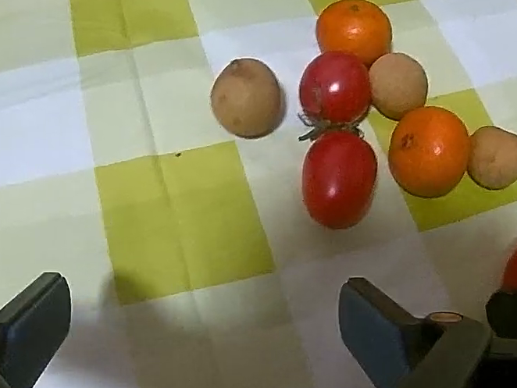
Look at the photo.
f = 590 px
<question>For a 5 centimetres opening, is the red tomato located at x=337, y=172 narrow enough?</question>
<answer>Yep</answer>
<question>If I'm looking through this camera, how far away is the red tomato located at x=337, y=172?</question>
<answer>Around 20.0 centimetres</answer>
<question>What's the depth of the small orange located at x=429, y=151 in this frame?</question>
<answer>Around 20.2 centimetres</answer>
